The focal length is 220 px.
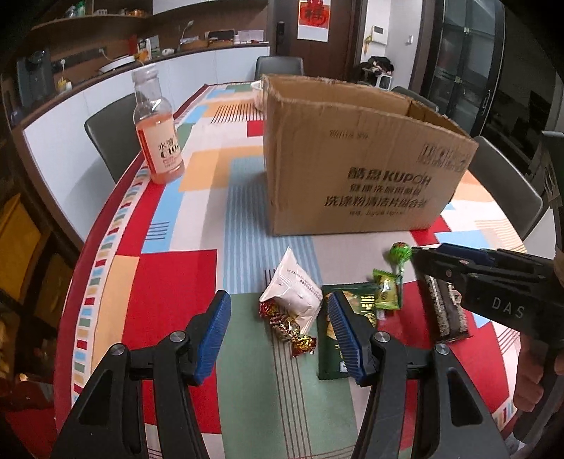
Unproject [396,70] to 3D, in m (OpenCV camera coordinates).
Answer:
(1.153, -1.679, 1.421)

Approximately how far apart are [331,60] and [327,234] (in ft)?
8.260

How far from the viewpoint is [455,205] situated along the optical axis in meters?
0.314

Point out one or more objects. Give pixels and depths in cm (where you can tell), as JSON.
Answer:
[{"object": "long white sideboard", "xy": [196, 74], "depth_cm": 137.8}, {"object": "worktop", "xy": [169, 282], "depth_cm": 20.2}, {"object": "light switch panel", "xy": [378, 35]}, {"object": "red paper door decoration", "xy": [311, 15]}]

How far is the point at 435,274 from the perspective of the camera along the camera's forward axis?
0.124 m

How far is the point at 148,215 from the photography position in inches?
10.37

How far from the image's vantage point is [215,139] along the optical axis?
404 millimetres

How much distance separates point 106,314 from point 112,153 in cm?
62.8

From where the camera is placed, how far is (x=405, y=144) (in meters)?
0.154

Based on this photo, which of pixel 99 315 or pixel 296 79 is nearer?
pixel 99 315

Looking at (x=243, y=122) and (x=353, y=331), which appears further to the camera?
(x=243, y=122)

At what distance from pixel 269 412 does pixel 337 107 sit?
0.778 ft

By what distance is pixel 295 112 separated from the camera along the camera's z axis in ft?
0.438

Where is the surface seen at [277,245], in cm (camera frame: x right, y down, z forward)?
(-0.3, 0.5, 23.9)

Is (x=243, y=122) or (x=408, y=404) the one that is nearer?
(x=408, y=404)

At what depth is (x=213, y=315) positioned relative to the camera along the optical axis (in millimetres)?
92

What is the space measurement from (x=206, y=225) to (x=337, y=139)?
180 mm

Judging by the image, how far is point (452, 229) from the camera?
0.271 metres
